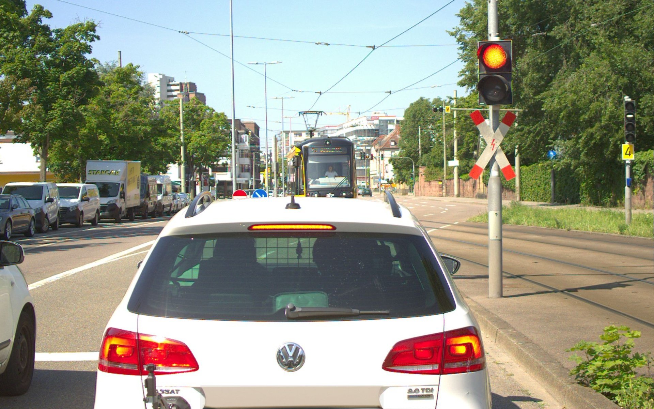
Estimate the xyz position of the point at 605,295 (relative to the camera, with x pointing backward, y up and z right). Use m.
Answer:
(-14.16, -1.15, 3.40)

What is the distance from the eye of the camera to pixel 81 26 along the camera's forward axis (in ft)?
184

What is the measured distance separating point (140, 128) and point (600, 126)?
2675 cm

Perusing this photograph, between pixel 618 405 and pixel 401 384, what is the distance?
11.6 feet

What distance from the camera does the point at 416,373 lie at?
449 cm

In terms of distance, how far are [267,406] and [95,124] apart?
61.3 metres

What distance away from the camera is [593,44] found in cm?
5612

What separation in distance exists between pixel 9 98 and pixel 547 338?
4002 centimetres

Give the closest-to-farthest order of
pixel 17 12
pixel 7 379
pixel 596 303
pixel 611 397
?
1. pixel 611 397
2. pixel 7 379
3. pixel 596 303
4. pixel 17 12

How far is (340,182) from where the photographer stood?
1904 inches

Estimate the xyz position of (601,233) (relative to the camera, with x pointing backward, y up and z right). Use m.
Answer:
(-30.53, -0.86, 7.23)

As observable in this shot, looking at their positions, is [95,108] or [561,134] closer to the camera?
[95,108]

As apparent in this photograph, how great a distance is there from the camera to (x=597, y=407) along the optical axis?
24.0ft

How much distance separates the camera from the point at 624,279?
1626 cm

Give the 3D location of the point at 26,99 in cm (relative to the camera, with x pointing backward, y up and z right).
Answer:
(-4649, 400, -1187)

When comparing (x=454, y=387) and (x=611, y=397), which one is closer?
(x=454, y=387)

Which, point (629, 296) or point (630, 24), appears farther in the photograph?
point (630, 24)

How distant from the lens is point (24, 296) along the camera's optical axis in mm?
8200

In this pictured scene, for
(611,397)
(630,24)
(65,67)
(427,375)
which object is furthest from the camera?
(65,67)

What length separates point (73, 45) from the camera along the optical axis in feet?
185

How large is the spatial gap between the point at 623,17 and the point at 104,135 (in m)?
28.6

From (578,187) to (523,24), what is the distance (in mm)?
10588

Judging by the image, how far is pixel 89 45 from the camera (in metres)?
54.6
